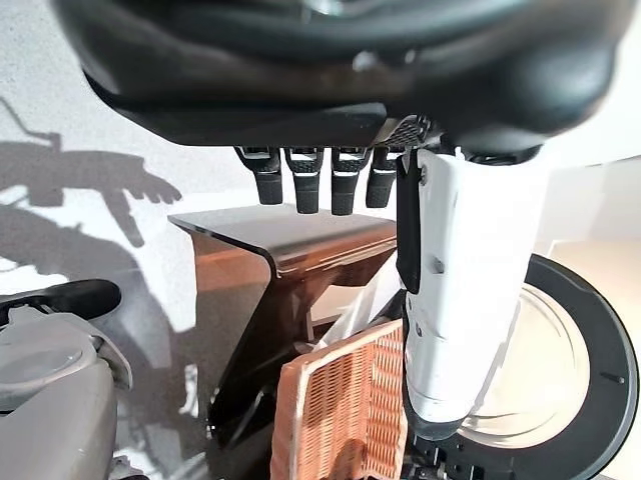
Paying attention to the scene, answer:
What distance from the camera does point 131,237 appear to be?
588 millimetres

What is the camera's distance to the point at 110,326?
57.2 centimetres

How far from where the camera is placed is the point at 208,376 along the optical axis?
0.70m

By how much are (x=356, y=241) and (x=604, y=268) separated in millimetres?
871

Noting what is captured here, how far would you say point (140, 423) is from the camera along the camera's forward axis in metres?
0.61

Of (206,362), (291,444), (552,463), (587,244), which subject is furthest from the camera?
(587,244)

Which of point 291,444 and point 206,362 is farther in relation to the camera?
point 206,362

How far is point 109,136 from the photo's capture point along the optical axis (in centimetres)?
56.2

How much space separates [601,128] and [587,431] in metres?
1.50

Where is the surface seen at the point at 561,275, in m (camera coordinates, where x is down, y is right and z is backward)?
(0.060, 0.398, -0.552)

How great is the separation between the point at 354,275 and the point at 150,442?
52.1cm

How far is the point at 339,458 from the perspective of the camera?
1.707 feet

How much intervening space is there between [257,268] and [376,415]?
1.186 feet

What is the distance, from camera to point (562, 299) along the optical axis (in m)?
0.54

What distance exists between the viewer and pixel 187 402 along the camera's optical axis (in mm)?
672

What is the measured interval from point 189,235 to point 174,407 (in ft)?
1.15

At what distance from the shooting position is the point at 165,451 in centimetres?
64.7

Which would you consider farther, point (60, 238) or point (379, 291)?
point (379, 291)

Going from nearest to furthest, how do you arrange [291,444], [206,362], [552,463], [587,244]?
[291,444], [552,463], [206,362], [587,244]

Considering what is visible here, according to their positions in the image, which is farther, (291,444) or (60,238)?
(60,238)

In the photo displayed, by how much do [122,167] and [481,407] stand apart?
2.511 ft

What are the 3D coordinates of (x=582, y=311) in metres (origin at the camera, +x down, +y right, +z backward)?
(0.114, 0.408, -0.518)

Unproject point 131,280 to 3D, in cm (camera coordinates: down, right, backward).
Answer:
(7.4, -36.5, -59.1)
